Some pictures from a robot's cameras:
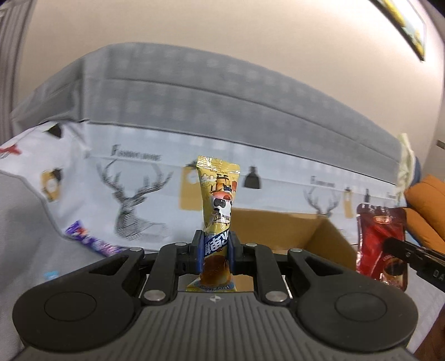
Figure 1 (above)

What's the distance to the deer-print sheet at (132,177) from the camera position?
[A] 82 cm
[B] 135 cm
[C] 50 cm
[C]

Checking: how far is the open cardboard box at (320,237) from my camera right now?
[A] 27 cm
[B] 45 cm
[B]

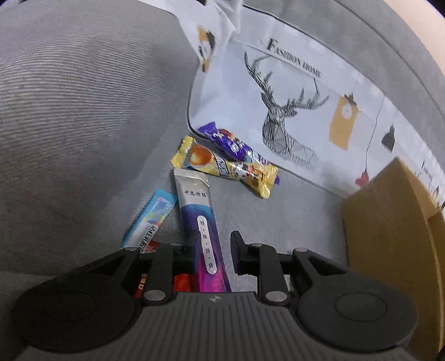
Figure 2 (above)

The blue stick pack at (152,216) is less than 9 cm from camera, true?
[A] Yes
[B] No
[B]

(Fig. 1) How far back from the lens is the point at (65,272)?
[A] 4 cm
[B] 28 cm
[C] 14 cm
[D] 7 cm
[B]

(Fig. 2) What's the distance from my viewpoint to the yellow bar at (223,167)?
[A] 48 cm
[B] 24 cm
[B]

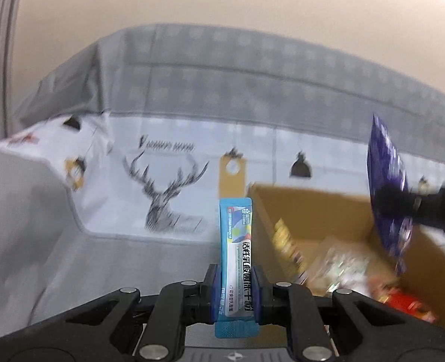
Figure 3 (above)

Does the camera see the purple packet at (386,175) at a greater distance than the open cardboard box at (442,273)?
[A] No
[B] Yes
[A]

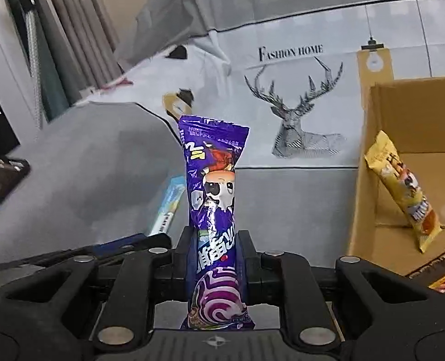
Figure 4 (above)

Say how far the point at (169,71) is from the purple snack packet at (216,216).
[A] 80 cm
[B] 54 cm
[B]

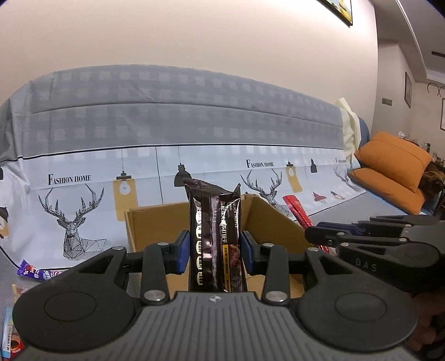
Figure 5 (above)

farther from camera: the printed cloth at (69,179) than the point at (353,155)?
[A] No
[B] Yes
[A]

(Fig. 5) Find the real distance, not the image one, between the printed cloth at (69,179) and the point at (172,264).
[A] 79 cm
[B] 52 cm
[B]

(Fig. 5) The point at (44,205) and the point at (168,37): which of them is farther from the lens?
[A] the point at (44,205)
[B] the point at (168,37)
[B]

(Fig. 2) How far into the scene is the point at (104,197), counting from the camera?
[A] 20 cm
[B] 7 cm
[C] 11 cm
[C]

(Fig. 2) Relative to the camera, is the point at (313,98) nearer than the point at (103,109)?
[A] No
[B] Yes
[A]

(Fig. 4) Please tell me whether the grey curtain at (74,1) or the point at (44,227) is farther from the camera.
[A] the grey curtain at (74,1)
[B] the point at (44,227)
[A]

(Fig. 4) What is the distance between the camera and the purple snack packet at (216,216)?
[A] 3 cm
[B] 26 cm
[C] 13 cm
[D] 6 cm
[C]

